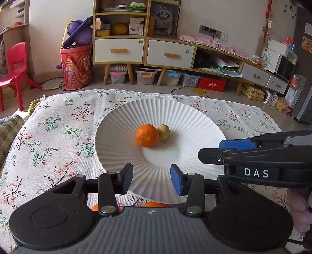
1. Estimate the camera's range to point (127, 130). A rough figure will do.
The camera is 0.24 metres from point (127, 130).
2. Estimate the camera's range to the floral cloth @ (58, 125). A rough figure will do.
The camera is 0.25 metres from the floral cloth @ (58, 125).
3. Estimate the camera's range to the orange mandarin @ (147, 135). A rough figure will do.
The camera is 0.22 metres from the orange mandarin @ (147, 135).
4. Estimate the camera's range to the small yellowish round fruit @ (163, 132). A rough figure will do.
The camera is 0.24 metres from the small yellowish round fruit @ (163, 132).
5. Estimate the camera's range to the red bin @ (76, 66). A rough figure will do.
The camera is 0.91 metres from the red bin @ (76, 66).
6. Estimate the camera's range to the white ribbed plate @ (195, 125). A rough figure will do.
The camera is 0.26 metres from the white ribbed plate @ (195, 125).
